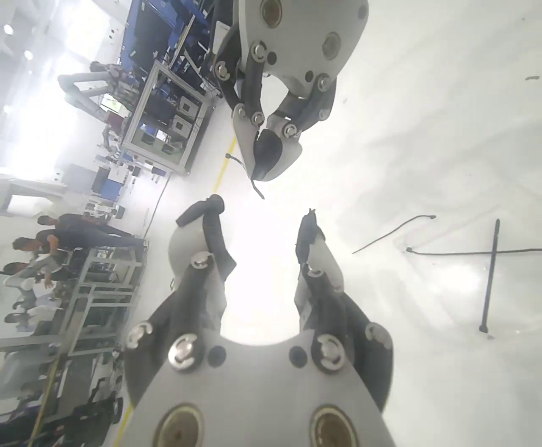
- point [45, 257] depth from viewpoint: 270 centimetres
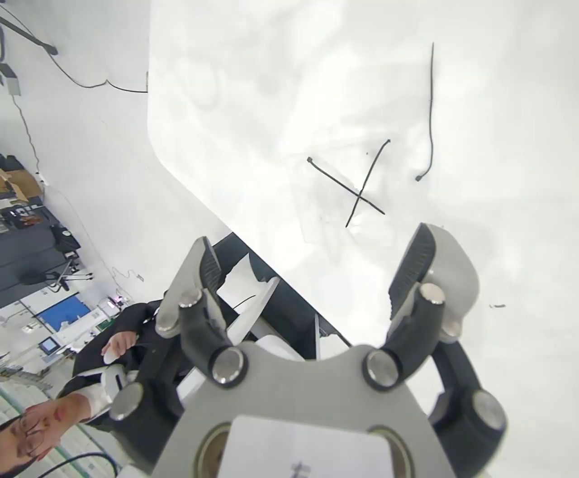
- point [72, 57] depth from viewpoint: 133 centimetres
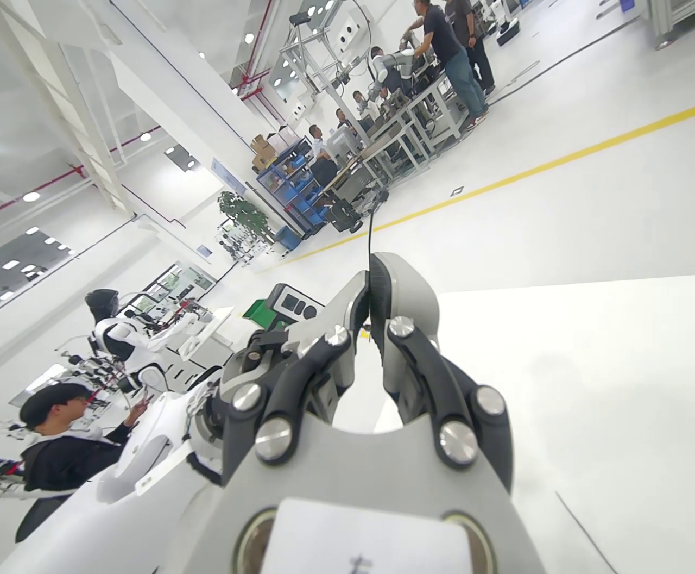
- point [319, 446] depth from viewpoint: 6 centimetres
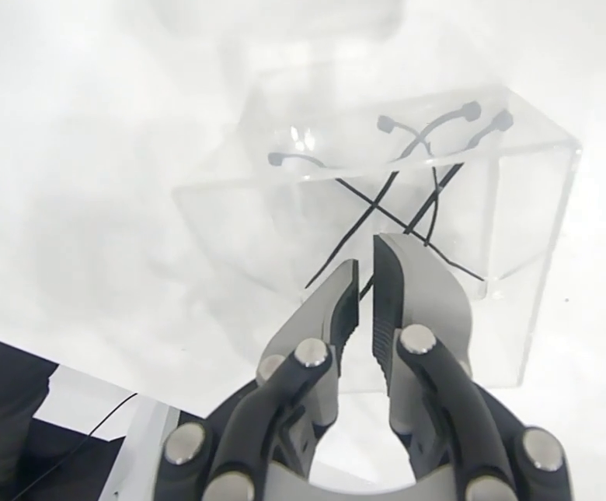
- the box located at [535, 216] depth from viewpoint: 12 centimetres
